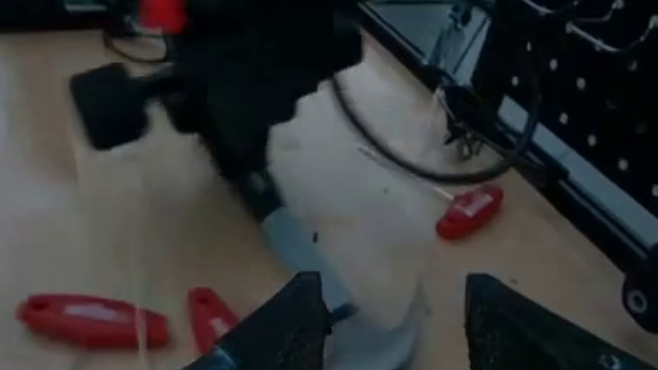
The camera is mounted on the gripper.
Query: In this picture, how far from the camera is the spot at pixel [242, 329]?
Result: 7.8 cm.
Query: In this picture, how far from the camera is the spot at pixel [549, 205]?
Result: 45.3 cm.
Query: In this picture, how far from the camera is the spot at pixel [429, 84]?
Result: 58.9 cm.
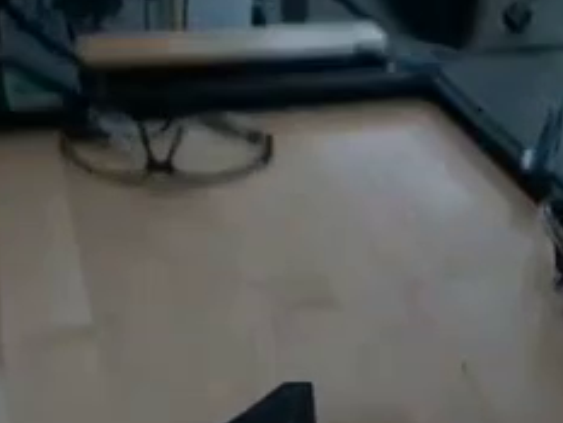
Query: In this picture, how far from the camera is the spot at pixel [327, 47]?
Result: 74.0 cm.
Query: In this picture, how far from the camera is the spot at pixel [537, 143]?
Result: 56.1 cm.
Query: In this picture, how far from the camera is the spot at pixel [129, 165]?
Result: 56.3 cm.
